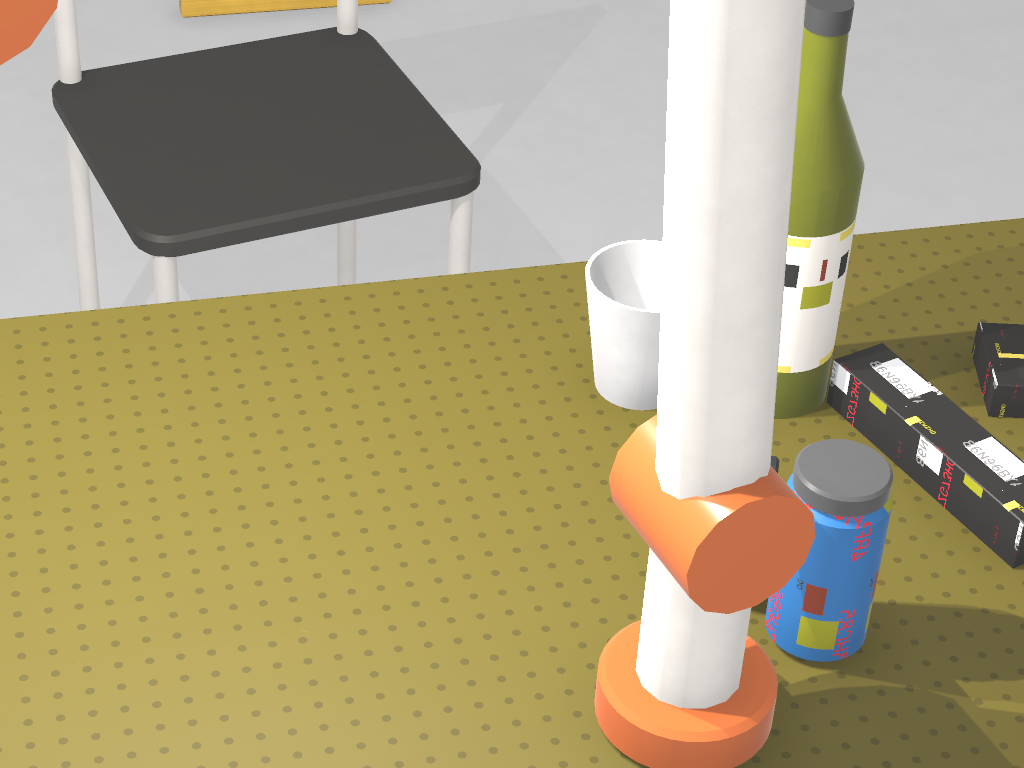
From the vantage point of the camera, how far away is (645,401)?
149.9 centimetres

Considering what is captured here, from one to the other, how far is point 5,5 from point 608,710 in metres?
0.602

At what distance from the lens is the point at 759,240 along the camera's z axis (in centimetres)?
103.5

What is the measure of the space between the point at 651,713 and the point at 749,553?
0.435 ft

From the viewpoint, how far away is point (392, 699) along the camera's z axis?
1.272 metres

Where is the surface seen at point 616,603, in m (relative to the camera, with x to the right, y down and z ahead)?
(0.065, 0.136, 1.347)

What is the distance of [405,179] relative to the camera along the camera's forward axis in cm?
262.6

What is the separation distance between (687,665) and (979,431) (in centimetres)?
33.8

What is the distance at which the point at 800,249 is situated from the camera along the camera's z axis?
4.658ft

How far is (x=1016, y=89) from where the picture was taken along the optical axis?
3.830 metres

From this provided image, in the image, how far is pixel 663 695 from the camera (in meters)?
1.230

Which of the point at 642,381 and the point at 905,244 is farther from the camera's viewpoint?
the point at 905,244

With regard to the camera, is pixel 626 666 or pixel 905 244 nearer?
pixel 626 666

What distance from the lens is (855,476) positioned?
1.250 meters

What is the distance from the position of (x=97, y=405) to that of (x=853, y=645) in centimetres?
53.6

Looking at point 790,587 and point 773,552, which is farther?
point 790,587

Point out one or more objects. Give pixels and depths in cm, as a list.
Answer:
- cup (625, 326): 145.3 cm

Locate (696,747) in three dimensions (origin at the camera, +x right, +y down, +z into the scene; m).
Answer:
(0.103, 0.203, 1.217)
